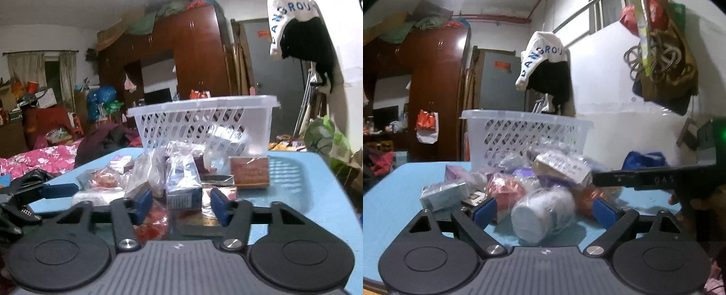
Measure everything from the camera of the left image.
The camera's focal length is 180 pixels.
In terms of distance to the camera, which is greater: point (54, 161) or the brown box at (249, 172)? point (54, 161)
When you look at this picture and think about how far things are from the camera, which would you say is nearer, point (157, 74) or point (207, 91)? point (207, 91)
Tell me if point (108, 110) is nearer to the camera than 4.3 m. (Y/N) Y
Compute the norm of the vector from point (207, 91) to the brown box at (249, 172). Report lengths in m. ~2.33 m
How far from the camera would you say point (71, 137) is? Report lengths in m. ~2.65 m
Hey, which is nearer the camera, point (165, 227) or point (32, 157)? point (165, 227)
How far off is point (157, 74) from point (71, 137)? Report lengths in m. ~1.98 m
